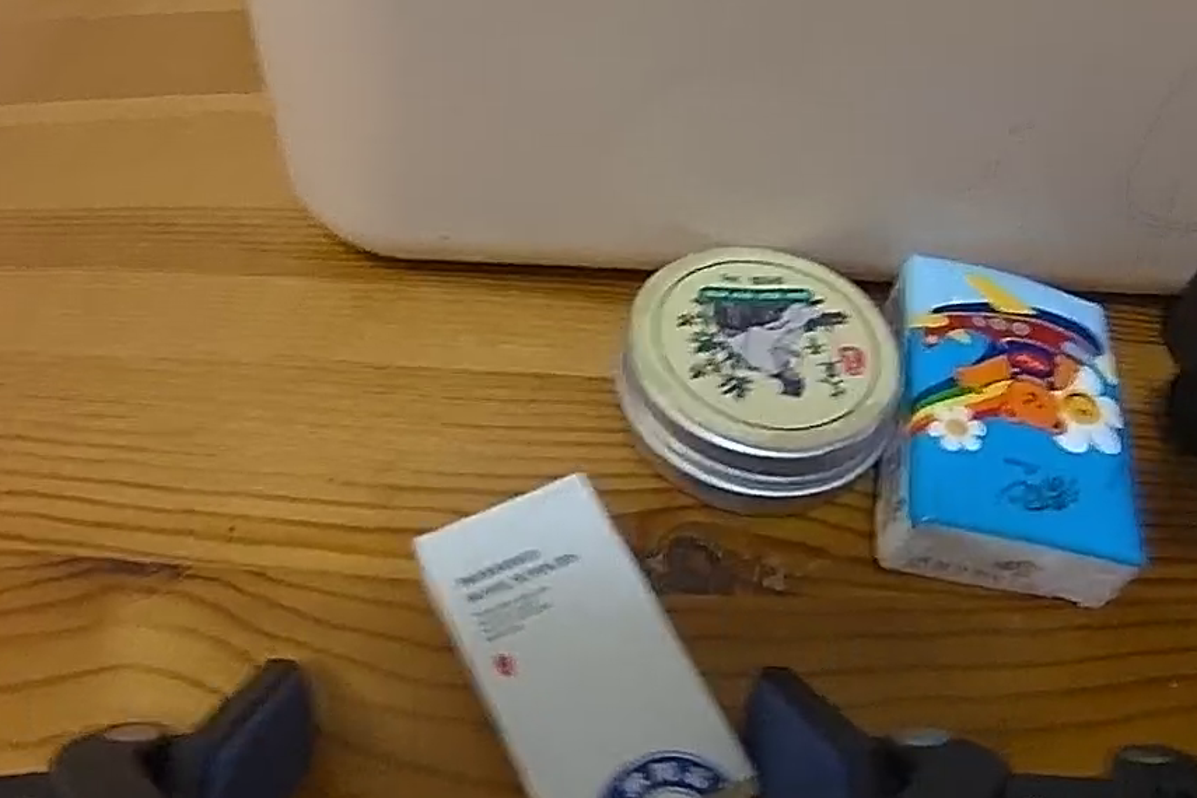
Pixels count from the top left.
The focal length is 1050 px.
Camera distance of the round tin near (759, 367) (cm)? 18.4
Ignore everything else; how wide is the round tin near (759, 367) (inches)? 1.9
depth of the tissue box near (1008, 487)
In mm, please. 168
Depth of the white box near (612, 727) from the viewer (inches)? 5.9
